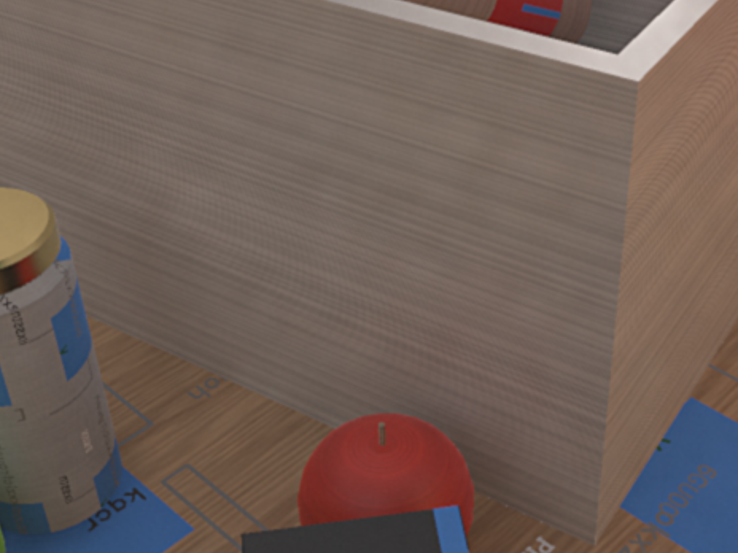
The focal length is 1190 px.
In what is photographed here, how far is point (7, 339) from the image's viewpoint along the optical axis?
1.472 feet

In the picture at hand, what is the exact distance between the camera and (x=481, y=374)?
0.480 meters

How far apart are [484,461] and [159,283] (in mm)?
181

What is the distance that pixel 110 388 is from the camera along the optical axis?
0.590 meters

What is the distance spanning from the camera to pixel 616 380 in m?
0.448

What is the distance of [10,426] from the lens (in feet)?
1.555

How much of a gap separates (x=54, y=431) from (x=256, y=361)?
0.113 m

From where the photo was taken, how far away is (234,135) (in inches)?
19.19

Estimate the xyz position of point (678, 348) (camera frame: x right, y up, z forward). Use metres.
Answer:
(0.135, -0.032, 0.517)

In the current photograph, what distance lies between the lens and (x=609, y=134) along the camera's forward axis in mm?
380

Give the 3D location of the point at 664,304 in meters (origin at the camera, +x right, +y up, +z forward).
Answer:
(0.118, -0.011, 0.472)

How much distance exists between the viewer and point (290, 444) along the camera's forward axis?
0.554 m
